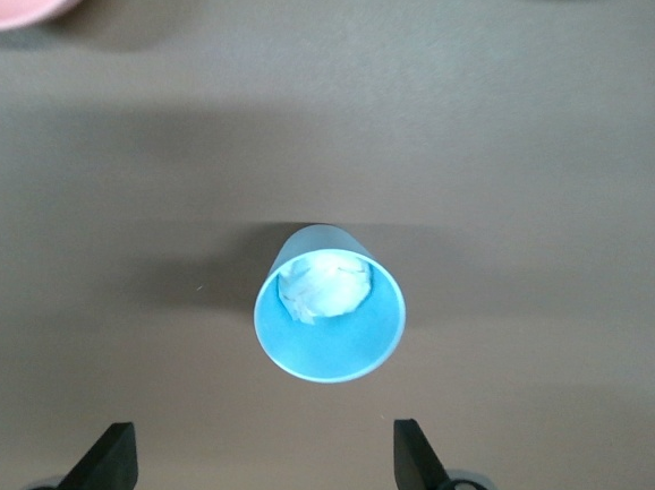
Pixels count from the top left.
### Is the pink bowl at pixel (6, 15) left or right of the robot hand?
left

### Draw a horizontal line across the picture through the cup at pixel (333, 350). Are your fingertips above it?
no

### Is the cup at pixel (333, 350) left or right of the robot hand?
right

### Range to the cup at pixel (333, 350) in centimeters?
25.3

